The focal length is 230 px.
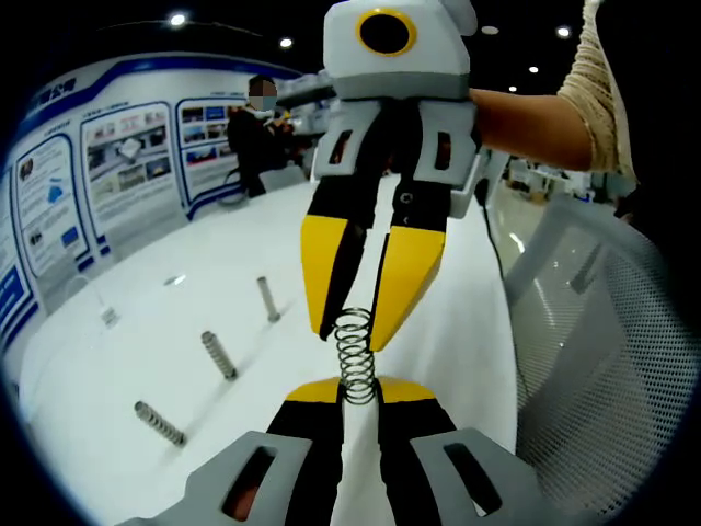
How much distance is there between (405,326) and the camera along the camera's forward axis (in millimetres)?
246

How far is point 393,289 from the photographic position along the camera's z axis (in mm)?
79

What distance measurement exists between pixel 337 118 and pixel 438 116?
55 mm

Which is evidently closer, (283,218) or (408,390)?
(408,390)

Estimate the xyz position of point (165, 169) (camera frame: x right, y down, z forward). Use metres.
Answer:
(-1.693, -0.894, 1.435)

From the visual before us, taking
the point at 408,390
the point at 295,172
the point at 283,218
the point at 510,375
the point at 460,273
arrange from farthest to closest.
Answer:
the point at 295,172
the point at 283,218
the point at 460,273
the point at 510,375
the point at 408,390

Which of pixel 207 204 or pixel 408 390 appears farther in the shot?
pixel 207 204

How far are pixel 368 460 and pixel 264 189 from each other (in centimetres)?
152.7

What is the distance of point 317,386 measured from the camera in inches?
3.57

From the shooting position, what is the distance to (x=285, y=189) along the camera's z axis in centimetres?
139.1

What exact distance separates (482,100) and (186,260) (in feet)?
2.12

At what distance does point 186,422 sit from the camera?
137 mm

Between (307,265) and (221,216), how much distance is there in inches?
40.09

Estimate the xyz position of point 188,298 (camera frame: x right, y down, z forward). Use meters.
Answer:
(-0.283, 0.051, 0.324)

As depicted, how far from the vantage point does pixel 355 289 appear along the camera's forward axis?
0.32 meters

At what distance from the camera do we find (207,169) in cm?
186.7

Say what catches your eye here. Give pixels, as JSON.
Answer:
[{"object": "coiled silvery wire spring", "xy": [355, 346]}]

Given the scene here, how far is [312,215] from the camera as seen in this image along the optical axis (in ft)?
0.31
